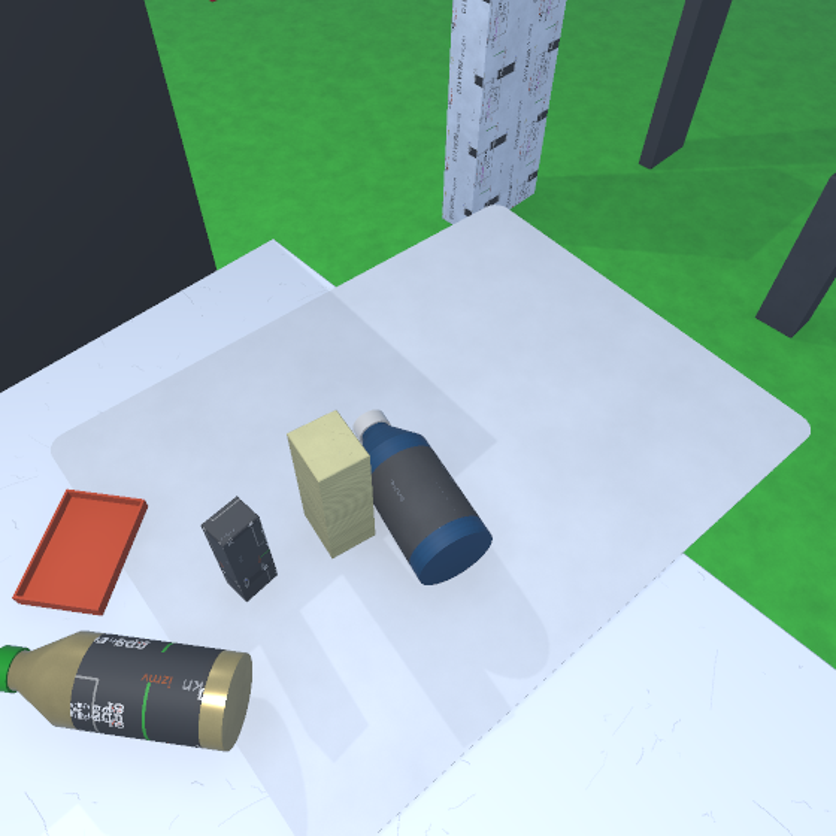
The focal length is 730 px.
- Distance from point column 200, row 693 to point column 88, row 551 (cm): 18.8 centimetres
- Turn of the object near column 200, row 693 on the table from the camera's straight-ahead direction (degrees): 83°
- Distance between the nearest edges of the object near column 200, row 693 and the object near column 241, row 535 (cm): 4.9 centimetres
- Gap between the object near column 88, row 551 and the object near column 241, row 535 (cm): 8.5 centimetres
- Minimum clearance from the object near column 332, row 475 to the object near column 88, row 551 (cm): 13.1 centimetres
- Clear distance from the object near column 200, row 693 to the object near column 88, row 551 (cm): 2.9 centimetres
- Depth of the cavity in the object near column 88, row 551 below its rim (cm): 0.9 centimetres
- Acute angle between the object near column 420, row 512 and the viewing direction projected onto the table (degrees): 30°
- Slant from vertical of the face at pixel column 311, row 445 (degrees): 90°
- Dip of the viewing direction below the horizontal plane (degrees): 53°
